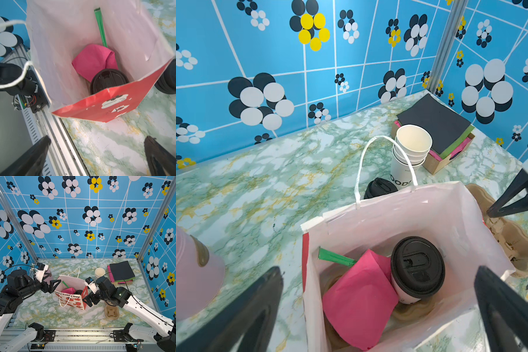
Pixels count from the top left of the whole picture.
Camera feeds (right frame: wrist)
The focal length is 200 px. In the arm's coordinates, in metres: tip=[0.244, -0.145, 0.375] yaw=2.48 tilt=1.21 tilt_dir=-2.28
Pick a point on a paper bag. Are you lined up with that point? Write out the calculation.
Paper bag: pixel (403, 219)
Going straight down, the gripper lands at: (352, 331)
Offset right in the image ~ 0.070 m
Offset up in the image ~ 0.125 m
Image right, in the arm's axes = (cos(yaw), sin(yaw)) = (cos(2.48), sin(2.48)) = (-0.789, 0.614)
Image up, in the arm's axes = (-sin(yaw), cos(yaw)) = (-0.614, -0.789)
Move = offset right * image right + offset up * image up = 0.070 * (-0.789, 0.614) + 0.125 * (-0.614, -0.789) = (-0.132, -0.056) m
Target = tip + move = (0.244, -0.145) + (-0.132, -0.056) = (0.112, -0.201) m
Distance to move = sqrt((-0.132)**2 + (-0.056)**2) = 0.143 m
Lined up (within 0.02 m)? 0.143 >= 0.02, so no
